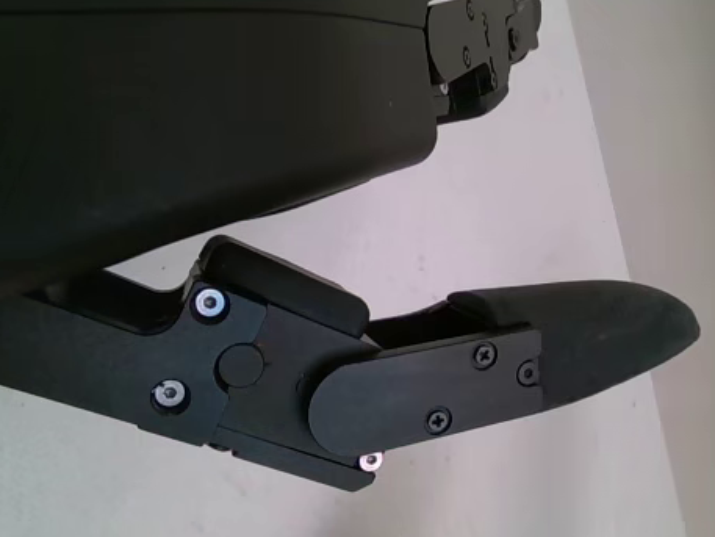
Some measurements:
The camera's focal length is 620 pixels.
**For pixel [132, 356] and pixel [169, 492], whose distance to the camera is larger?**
pixel [169, 492]

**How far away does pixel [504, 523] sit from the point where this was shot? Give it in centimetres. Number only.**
37.3

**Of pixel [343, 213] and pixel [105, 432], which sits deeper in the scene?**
pixel [343, 213]

